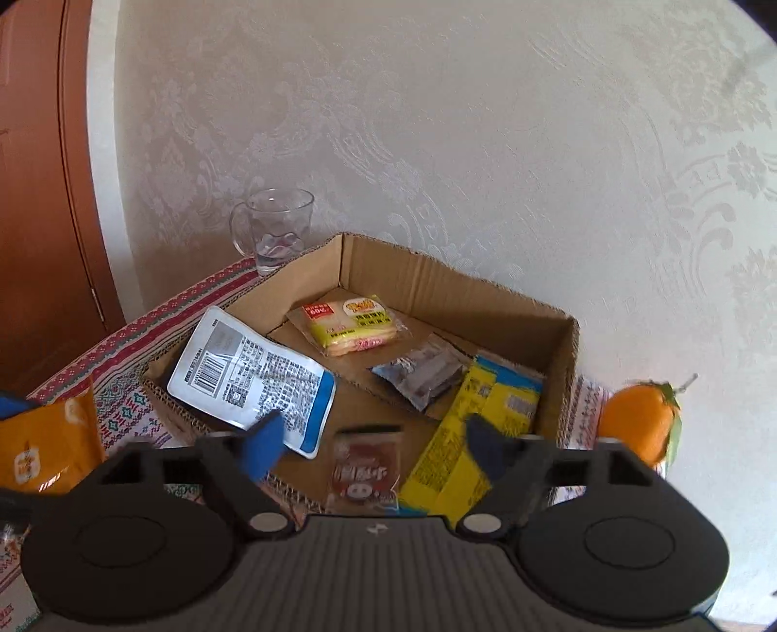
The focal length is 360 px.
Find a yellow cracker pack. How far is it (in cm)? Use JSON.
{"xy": [354, 323], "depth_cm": 32.0}
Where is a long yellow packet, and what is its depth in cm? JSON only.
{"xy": [441, 450], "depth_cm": 24.2}
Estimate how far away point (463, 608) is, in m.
0.037
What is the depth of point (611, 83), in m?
0.202
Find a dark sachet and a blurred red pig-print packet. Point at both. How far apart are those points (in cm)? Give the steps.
Dark sachet: at (422, 371), depth ≈ 28.9 cm
Blurred red pig-print packet: at (364, 474), depth ≈ 23.0 cm
Offset across the image ≈ 7.8 cm
Depth offset = 28.9 − 23.0 = 5.9 cm
Straight-line distance = √(offset across the image² + depth offset²) = √(7.8² + 5.9²) = 9.8 cm
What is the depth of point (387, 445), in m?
0.256
